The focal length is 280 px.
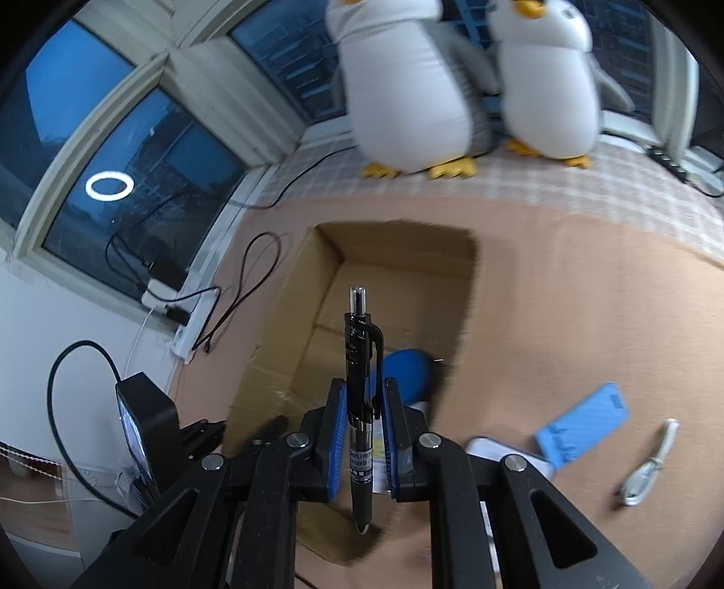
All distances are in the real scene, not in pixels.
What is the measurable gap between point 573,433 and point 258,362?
279mm

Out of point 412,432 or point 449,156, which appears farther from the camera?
point 449,156

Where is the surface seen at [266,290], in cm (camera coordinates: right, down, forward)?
(-13.3, -3.4, 36.8)

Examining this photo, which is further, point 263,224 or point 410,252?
point 263,224

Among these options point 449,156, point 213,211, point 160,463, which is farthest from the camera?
point 213,211

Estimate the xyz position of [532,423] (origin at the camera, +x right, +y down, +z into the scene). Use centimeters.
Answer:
(13.1, 8.3, 17.5)

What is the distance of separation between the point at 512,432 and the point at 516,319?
9.3 cm

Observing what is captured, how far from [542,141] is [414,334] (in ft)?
0.86

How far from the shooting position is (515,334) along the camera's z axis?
0.679 ft

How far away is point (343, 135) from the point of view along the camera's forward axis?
443mm

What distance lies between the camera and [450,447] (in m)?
0.07

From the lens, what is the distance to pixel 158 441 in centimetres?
12.0

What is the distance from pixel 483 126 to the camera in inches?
9.82

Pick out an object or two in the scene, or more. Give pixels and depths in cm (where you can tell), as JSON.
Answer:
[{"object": "black pen", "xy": [361, 408], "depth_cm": 11.0}, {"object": "box", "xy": [281, 354], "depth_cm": 27.0}, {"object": "lid", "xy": [407, 374], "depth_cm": 21.4}, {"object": "blue phone stand", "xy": [584, 422], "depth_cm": 15.1}, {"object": "coiled white cable", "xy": [650, 471]}]

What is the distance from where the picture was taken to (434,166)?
0.30 m

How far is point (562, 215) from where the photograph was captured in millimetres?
216

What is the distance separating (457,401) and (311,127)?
571 millimetres

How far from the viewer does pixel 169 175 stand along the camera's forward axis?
1.279 ft
